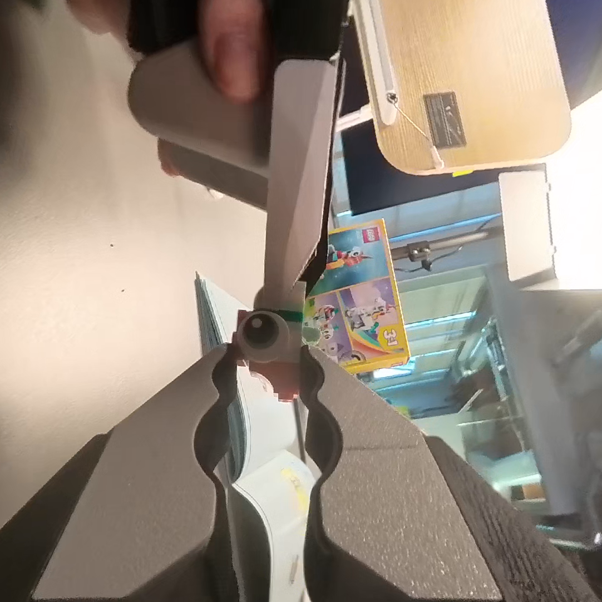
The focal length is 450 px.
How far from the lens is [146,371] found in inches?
6.96

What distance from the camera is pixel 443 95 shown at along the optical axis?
597mm

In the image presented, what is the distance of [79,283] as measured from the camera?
0.483ft

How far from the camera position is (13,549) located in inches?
2.42

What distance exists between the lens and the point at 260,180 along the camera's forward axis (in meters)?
0.170

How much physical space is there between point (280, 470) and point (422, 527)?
0.921 feet

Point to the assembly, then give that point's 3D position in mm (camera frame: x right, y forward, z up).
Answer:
[260,335], at (-13, 136, -12)

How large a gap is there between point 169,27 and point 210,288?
156 millimetres

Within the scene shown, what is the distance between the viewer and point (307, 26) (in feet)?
0.412

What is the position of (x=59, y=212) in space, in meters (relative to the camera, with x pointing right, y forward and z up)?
(-0.079, 0.148, 0.027)

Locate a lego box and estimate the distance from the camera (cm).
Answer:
(361, 301), 58.8 cm

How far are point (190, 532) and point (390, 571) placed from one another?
3.2 centimetres

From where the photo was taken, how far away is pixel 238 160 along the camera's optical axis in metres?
0.138

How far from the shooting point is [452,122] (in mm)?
589

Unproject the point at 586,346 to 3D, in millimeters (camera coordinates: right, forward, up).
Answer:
(2601, 4334, -484)
